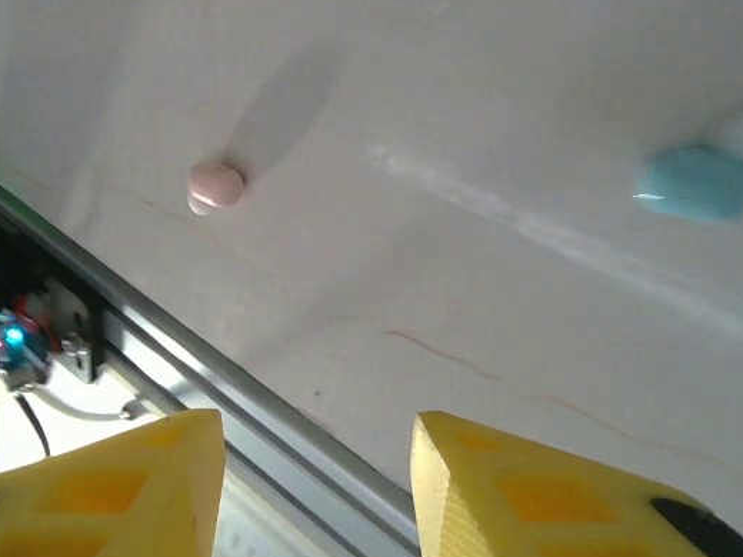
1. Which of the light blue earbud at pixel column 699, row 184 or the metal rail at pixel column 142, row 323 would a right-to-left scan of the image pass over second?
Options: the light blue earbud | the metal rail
the metal rail
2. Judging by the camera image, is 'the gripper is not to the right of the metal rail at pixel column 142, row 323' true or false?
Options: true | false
false
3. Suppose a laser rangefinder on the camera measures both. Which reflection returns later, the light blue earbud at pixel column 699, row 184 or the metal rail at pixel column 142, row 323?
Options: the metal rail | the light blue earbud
the metal rail
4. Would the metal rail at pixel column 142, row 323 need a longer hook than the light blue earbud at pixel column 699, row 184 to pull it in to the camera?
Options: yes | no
yes
